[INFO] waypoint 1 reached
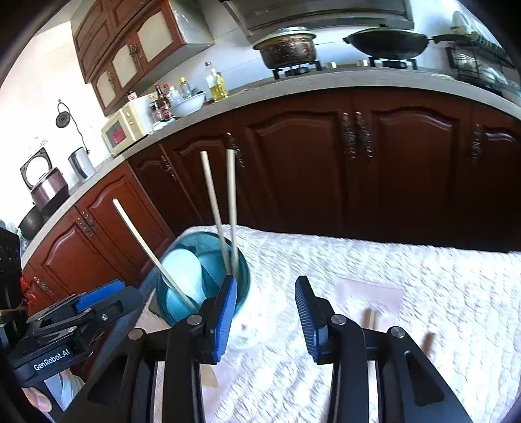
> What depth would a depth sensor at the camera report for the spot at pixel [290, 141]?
59.6 centimeters
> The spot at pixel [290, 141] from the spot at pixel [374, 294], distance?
52.5 centimeters
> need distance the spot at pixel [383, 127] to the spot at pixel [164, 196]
111.2 centimeters
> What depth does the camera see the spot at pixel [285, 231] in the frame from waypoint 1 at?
91.1 centimeters
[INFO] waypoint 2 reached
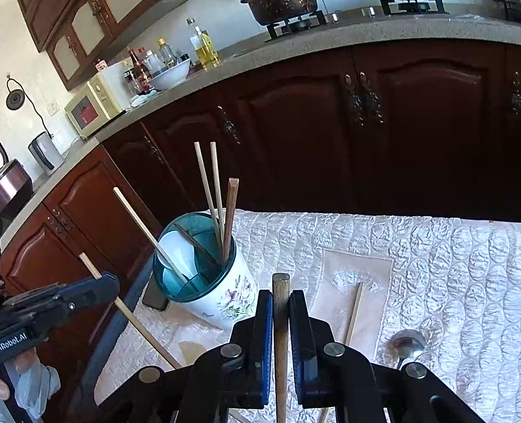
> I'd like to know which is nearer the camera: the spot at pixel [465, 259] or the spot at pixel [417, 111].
The spot at pixel [465, 259]
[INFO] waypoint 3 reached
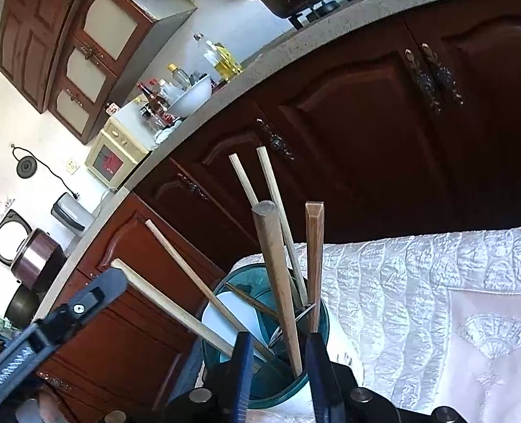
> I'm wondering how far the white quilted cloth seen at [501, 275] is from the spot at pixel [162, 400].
140.0 centimeters
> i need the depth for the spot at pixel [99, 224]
105.8 centimeters
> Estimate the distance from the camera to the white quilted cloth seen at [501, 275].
17.8 centimeters
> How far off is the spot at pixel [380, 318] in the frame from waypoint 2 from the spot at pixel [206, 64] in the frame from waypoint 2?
117.0 centimeters
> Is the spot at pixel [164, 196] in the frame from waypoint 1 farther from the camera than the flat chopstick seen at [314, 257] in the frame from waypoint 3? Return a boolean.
True
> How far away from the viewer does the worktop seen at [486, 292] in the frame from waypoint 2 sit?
22.1 centimeters
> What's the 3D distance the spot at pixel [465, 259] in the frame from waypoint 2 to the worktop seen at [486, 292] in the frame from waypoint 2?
5.3 centimeters
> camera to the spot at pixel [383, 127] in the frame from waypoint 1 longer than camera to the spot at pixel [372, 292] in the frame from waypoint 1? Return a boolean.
True
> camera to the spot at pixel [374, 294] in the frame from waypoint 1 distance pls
23.3 centimeters
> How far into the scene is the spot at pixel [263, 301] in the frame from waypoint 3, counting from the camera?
26.1 centimeters
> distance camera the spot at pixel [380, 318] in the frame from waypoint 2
28.1 centimeters
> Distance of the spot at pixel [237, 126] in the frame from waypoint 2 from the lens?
81.4 centimeters
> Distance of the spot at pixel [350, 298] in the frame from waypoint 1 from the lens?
25.0 centimeters
